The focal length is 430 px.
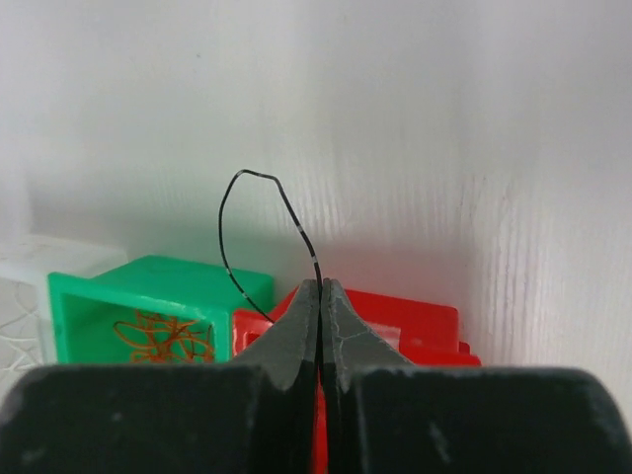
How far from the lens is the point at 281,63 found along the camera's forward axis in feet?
0.85

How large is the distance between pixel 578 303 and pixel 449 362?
0.338ft

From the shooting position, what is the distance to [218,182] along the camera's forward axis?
29.2 centimetres

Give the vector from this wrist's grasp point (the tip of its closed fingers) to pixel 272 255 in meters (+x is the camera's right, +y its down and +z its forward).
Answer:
(-0.031, -0.005, 0.142)

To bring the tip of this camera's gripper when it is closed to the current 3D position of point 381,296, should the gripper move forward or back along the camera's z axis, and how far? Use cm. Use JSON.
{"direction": "forward", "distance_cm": 11.9}

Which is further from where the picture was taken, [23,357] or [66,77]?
[23,357]

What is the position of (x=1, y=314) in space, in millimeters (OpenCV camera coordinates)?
(-243, 60, 332)

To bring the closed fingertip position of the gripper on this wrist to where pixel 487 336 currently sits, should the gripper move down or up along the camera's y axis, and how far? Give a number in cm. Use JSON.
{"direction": "down", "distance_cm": 4.3}

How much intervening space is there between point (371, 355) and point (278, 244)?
0.21 metres

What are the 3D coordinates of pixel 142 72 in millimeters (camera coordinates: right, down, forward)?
(-118, -112, 292)

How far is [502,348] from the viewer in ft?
0.84

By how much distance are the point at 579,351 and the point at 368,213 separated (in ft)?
0.48

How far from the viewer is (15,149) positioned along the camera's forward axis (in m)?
0.34

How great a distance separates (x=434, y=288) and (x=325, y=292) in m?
0.15

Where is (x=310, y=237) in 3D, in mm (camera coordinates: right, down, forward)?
(-3, 0, 280)

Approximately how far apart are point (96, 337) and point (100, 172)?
0.407 feet

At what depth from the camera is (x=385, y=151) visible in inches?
9.93

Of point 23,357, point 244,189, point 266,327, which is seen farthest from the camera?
point 23,357

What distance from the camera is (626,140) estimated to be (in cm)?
21.3

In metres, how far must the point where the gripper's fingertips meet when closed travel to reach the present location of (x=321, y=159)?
0.13

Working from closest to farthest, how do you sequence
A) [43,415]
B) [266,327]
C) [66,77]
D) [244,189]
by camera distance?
[43,415], [266,327], [244,189], [66,77]

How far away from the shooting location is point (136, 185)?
31.4cm

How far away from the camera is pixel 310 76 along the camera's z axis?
0.841ft

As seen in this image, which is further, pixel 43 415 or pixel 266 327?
pixel 266 327

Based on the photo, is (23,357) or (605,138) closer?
(605,138)

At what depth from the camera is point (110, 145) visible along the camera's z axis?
1.029 ft

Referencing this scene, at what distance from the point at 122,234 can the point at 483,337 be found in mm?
268
